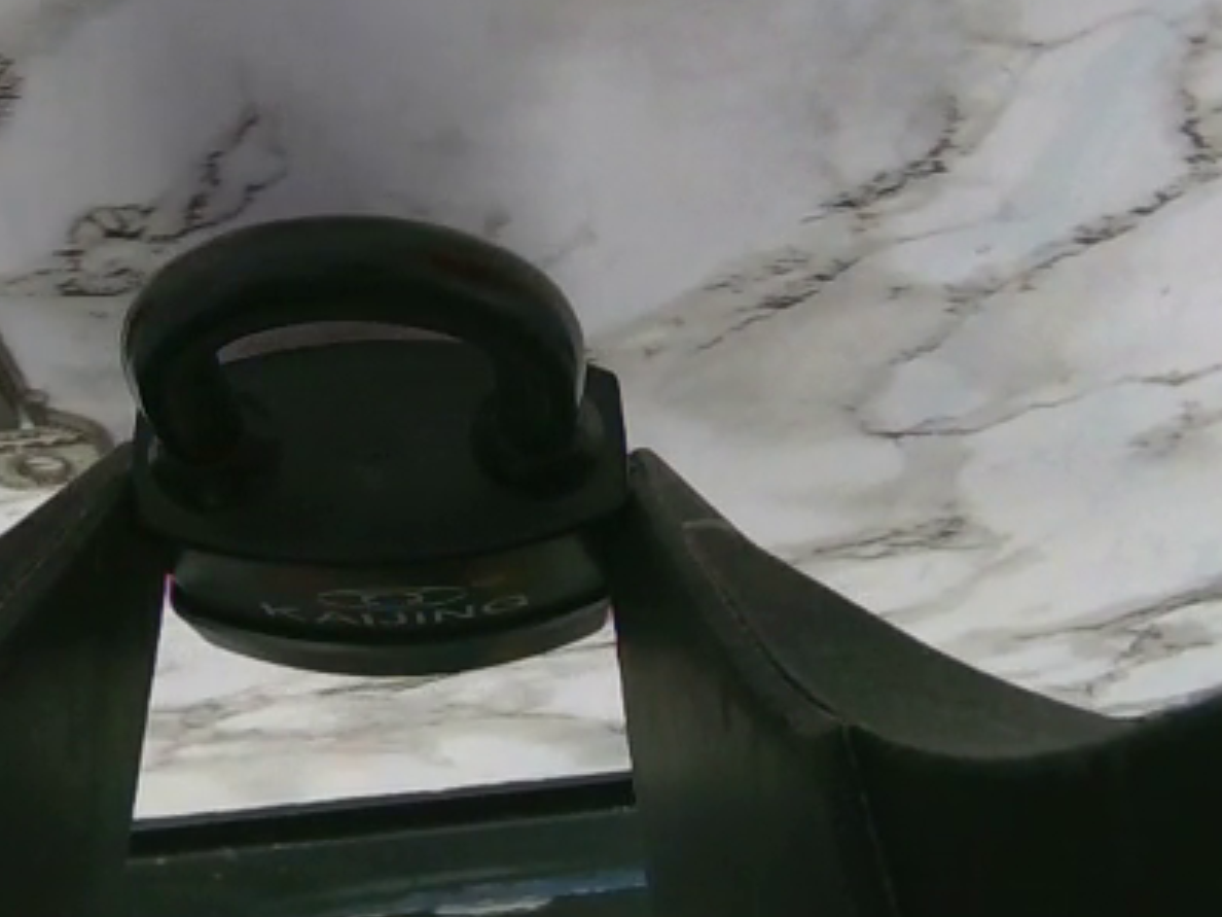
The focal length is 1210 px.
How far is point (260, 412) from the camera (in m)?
0.133
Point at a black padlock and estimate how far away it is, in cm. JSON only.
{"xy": [378, 486], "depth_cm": 13.0}
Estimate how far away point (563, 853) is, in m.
0.350
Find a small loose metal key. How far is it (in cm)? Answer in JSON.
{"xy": [7, 412], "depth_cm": 15.7}
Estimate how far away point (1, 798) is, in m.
0.088
